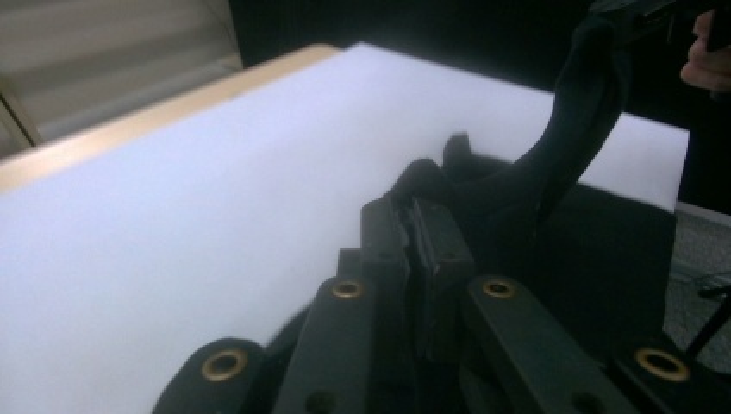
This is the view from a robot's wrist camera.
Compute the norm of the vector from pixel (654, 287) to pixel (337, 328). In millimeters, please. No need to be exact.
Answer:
293
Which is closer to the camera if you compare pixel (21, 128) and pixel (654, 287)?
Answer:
pixel (654, 287)
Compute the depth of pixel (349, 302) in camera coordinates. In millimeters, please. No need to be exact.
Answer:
67
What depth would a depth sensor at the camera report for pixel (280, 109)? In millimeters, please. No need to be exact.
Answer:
472
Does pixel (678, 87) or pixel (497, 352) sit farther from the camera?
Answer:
pixel (678, 87)
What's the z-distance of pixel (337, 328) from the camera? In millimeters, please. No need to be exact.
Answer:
60
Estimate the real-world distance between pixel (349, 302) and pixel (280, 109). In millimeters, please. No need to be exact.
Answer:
442
